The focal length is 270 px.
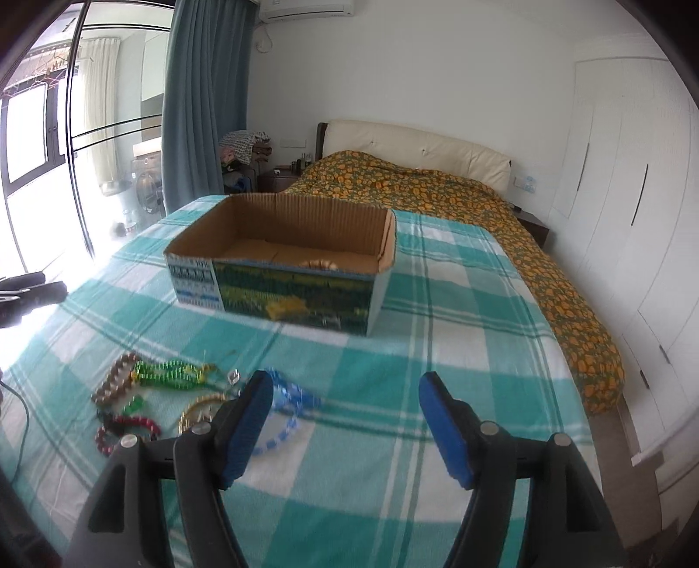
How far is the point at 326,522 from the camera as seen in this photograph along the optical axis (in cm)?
15.2

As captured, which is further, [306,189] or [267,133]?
[267,133]

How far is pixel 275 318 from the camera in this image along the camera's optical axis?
317 mm

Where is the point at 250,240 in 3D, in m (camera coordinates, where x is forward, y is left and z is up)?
(0.475, 0.178, 0.117)

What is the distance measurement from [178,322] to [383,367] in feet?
0.87

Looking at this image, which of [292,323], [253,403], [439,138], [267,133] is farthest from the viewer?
[267,133]

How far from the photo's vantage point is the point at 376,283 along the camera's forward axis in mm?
269

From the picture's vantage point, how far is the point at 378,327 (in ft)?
1.07

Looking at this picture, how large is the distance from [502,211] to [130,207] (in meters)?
3.49

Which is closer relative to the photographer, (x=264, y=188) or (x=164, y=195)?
(x=164, y=195)

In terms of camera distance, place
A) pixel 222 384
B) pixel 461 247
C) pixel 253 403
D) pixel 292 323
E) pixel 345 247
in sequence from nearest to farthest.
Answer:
pixel 253 403 → pixel 222 384 → pixel 292 323 → pixel 345 247 → pixel 461 247

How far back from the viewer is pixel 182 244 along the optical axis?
329 mm

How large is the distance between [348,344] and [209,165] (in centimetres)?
193.1

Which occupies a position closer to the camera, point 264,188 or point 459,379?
point 459,379

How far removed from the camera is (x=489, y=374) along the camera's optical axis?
0.27 meters

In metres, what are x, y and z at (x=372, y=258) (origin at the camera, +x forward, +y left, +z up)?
(0.450, -0.047, 0.074)

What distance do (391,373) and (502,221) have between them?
1.86m

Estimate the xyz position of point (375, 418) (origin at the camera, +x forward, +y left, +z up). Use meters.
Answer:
(0.231, -0.028, -0.108)

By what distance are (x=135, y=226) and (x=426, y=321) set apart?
9.840 ft

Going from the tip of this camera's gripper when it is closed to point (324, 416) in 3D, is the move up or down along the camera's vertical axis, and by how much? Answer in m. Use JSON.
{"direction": "down", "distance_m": 0.068}

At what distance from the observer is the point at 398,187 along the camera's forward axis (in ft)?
6.03

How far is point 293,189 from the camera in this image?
1751mm

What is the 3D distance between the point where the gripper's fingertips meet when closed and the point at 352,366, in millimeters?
152

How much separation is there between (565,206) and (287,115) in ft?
9.14

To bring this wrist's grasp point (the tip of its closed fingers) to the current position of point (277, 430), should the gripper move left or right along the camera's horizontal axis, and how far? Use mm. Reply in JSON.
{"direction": "left", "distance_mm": 61}

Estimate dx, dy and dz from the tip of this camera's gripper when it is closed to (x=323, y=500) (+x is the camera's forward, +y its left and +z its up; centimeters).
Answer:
(3.8, 1.8, -11.7)

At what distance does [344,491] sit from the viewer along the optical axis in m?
0.17
